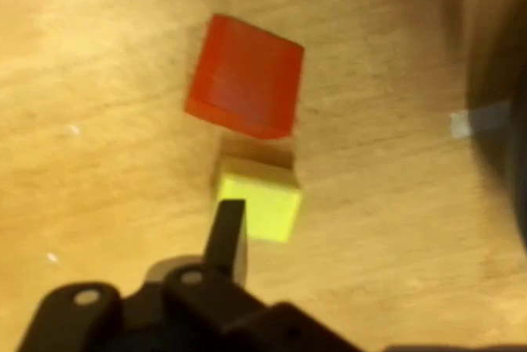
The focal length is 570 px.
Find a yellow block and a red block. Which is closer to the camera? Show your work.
Yellow block: pixel (257, 183), depth ≈ 24.1 cm
Red block: pixel (247, 77), depth ≈ 21.9 cm
Depths: 21.9 < 24.1
Answer: red block
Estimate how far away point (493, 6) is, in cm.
23.9
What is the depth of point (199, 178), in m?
0.270
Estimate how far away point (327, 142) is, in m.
0.265
